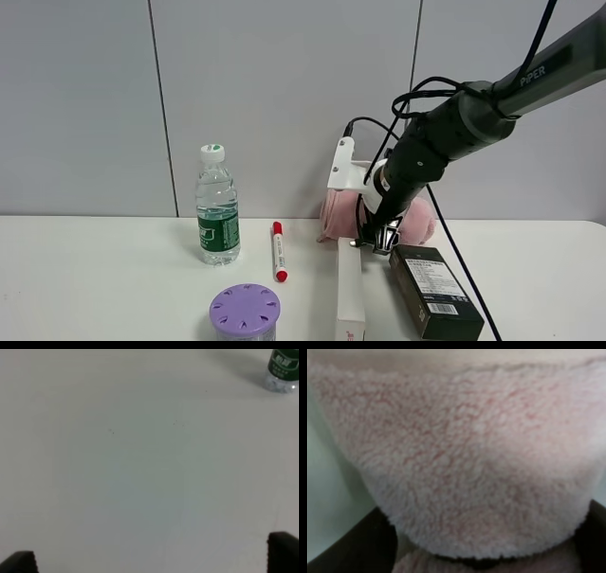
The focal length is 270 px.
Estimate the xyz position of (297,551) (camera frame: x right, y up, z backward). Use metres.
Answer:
(0.044, -0.027, -0.083)

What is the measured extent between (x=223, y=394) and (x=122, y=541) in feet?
1.098

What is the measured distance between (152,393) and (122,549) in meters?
0.300

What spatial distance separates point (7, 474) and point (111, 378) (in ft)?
0.883

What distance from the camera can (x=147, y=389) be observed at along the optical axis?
529 millimetres

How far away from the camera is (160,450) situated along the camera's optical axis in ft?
1.429

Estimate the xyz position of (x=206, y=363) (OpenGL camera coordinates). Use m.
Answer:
(0.121, 0.209, -0.582)

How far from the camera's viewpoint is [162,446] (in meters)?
0.440

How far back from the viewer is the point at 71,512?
14.45 inches

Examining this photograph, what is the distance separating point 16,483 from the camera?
39.3 cm

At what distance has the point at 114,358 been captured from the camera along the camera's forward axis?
1.936 feet

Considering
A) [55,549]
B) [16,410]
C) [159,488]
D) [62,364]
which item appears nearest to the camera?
[55,549]

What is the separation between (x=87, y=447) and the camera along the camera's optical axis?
1.432 ft

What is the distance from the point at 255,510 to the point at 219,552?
0.267 feet

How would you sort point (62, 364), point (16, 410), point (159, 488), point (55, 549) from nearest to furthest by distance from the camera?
1. point (55, 549)
2. point (159, 488)
3. point (16, 410)
4. point (62, 364)

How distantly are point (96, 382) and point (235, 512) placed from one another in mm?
356

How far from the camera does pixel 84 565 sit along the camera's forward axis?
12.91 inches

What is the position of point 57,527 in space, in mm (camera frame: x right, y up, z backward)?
(-116, -84, -354)

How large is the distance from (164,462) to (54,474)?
0.540 ft

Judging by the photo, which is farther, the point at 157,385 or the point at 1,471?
the point at 157,385

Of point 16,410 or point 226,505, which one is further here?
point 16,410

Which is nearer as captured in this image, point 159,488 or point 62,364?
point 159,488

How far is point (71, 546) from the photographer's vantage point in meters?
0.340
